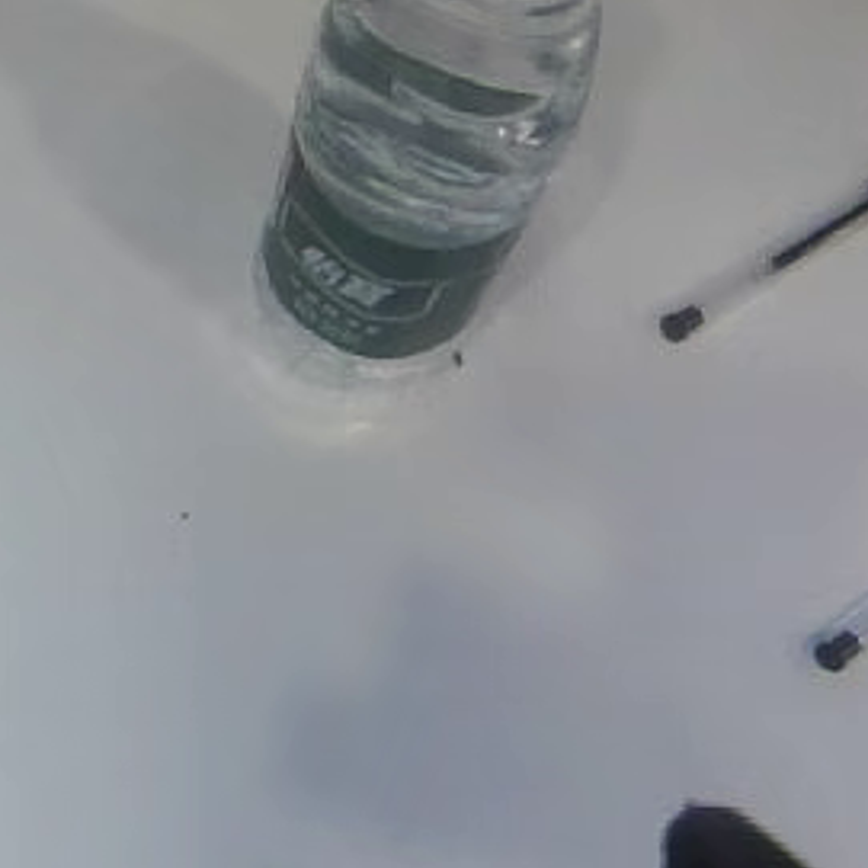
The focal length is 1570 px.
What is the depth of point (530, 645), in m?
0.401
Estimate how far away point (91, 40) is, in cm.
44.5
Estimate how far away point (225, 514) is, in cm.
40.2
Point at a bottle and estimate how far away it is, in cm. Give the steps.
Position in the image: (446, 81)
Edge pixels: (317, 42), (579, 117)
Apparent size = sqrt((579 - 317)^2 + (117 - 42)^2) = 273 px
True size ≈ 5.6 cm
Distance from the camera = focal length * true size / apparent size = 1570 * 5.6 / 273 = 32.2 cm
